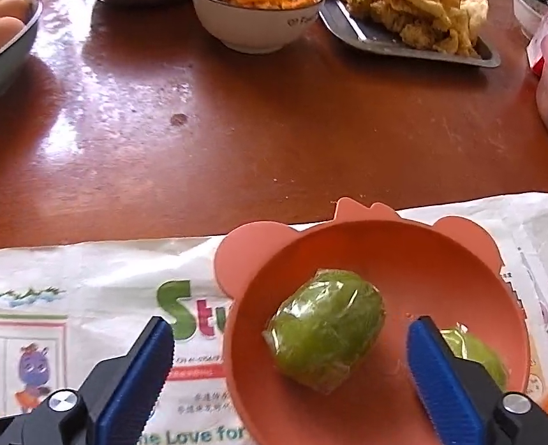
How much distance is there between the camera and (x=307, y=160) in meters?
0.258

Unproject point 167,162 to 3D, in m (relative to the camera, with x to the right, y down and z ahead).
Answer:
(-0.068, -0.038, 0.243)

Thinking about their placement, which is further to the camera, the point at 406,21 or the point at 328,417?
the point at 406,21

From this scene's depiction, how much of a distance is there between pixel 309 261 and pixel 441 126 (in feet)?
0.617

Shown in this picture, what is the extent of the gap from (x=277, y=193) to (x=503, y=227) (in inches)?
6.33

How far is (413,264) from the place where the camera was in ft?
0.681

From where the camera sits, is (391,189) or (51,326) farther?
(391,189)

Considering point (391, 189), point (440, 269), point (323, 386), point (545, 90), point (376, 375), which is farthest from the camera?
point (545, 90)

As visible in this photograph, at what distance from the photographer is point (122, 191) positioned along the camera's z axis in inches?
8.94

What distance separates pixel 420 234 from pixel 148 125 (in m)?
0.190

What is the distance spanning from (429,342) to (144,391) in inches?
3.13

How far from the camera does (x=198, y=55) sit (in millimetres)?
310

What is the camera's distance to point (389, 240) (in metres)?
0.206

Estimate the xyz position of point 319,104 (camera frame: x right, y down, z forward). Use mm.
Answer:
(35, -90, 292)

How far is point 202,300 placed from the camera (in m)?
0.192

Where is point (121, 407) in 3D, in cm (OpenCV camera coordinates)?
(-3.4, 4.1, 7.6)

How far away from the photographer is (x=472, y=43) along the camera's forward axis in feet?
1.208

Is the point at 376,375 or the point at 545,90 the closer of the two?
the point at 376,375

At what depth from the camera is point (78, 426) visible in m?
0.068

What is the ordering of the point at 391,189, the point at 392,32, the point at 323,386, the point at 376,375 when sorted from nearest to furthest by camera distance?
the point at 323,386
the point at 376,375
the point at 391,189
the point at 392,32

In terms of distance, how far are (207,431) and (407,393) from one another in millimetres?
99

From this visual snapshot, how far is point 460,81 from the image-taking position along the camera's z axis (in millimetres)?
346

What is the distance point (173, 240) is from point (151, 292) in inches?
1.21
